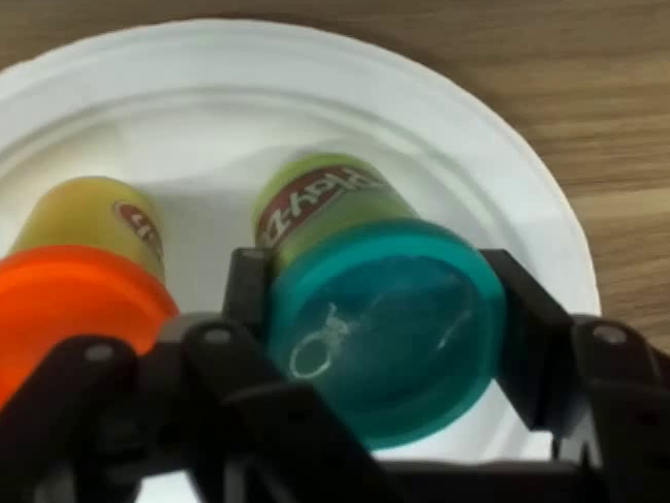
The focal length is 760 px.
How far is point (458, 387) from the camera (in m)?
0.15
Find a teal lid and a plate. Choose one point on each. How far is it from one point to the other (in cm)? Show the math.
Teal lid: at (388, 301), depth ≈ 14.8 cm
Plate: at (172, 106), depth ≈ 19.0 cm
Difference across the image ≈ 6.2 cm
Depth difference = 19.0 − 14.8 = 4.2 cm
Total distance = √(difference across the image² + depth difference²) = √(6.2² + 4.2²) = 7.5 cm
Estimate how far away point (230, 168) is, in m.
0.20
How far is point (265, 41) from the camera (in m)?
0.18
